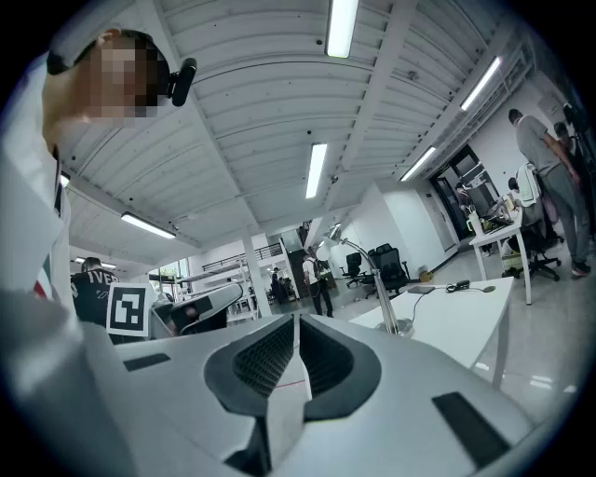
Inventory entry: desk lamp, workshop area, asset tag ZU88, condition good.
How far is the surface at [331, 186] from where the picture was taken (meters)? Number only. 3.20
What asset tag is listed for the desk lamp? The desk lamp's asset tag is listed as ZU88.
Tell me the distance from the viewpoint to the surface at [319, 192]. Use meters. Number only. 3.38
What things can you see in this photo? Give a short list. People, desks, office chairs, ceiling lights, a desk lamp, a printed marker, gripper jaws
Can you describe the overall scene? This is a wide fisheye view of a bright indoor workspace with a white ribbed ceiling and long strip lights. A person with a blurred face leans in close at the left, while other people stand or sit farther back among white tables and black chairs. Dark gripper jaws and a pale housing fill the bottom of the view.
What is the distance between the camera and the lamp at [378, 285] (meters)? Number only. 0.45
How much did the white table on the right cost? Can't tell from the photo.
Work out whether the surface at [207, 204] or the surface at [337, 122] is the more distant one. surface at [207, 204]
